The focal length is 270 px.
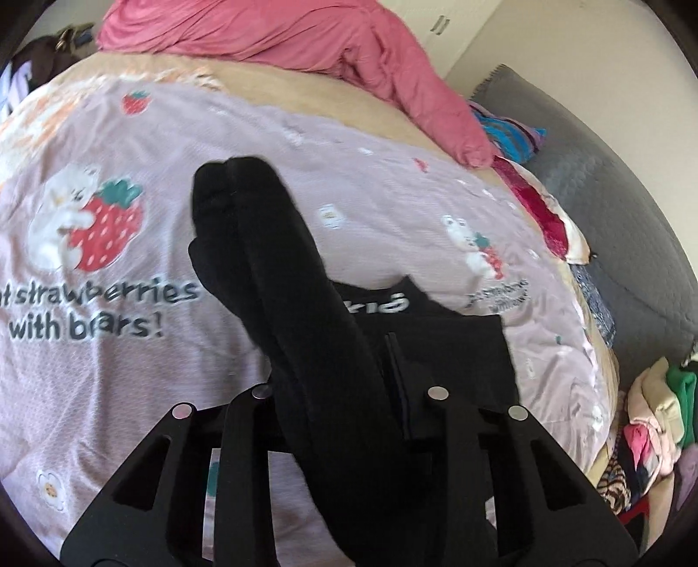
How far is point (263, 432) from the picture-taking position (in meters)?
0.066

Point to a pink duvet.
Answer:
(284, 39)

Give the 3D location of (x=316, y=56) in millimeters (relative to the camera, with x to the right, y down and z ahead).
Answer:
(-115, -768, 696)

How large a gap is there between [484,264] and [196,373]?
44.7 centimetres

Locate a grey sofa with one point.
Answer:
(619, 209)

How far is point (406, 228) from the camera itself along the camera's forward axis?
1.235 ft

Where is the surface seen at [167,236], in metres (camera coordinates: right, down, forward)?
(-0.170, -0.039, 0.208)

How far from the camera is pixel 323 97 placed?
0.616m

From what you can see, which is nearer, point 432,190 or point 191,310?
point 191,310

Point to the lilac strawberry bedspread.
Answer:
(109, 384)

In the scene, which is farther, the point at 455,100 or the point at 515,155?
the point at 515,155

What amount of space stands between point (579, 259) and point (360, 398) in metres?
1.256

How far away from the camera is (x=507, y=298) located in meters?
0.412

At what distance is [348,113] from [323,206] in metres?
0.448

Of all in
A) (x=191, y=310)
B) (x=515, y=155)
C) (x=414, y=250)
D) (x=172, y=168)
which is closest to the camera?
(x=191, y=310)

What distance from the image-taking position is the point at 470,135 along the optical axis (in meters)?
0.803

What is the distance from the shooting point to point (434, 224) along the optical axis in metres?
0.423

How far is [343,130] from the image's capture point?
49.0 centimetres

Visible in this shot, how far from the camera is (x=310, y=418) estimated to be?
0.066 metres

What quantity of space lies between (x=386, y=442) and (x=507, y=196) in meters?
0.980
